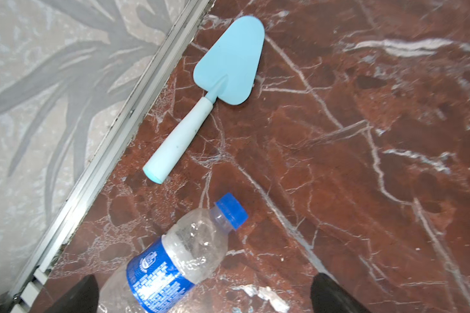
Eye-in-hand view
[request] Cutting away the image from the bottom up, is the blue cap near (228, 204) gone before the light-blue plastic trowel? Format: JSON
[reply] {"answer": "yes"}
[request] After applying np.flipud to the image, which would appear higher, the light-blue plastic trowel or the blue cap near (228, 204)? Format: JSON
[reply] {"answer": "the blue cap"}
